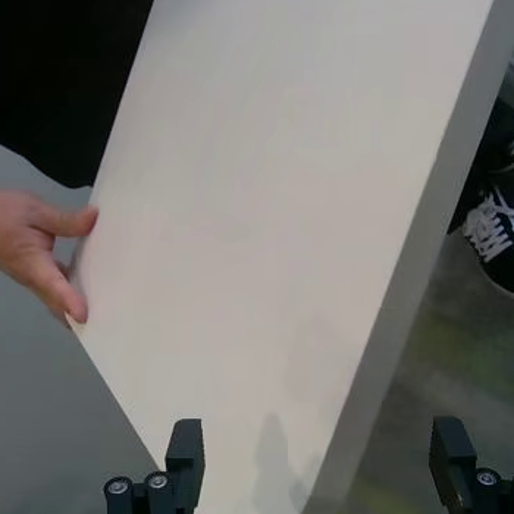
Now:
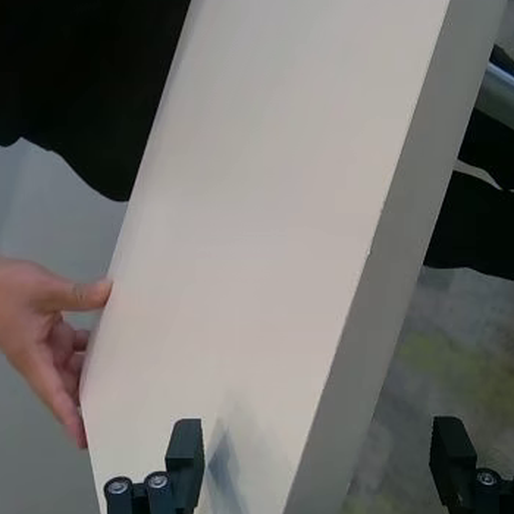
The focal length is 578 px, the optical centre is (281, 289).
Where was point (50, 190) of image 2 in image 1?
out of view
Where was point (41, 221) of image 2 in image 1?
out of view
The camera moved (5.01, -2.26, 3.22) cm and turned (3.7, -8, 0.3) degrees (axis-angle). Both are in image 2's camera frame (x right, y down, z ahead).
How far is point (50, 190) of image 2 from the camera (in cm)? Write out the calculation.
In image 1: out of view, so can't triangulate
Depth ~ 127.7 cm
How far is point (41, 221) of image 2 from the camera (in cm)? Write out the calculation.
In image 1: out of view, so can't triangulate
Depth ~ 128.4 cm
